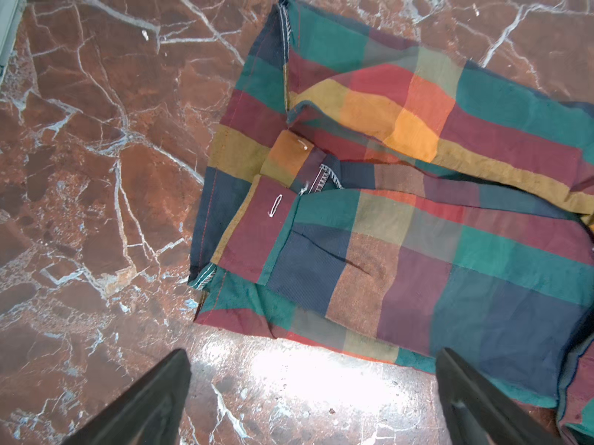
Operator: Estimate the distance between the camera and the surface at [135, 235].
Robot: 0.231 m
Operator: From the camera, how far is the surface at [185, 47]?
Robot: 0.236 m
Operator: Checking: how far is the surface at [366, 254] from my camera right now?
Robot: 0.219 m
Operator: Along the viewing direction, how far away is the surface at [581, 125]?
Robot: 0.221 m
Operator: Give the depth of the surface at [474, 46] relative to the camera.
Robot: 0.248 m
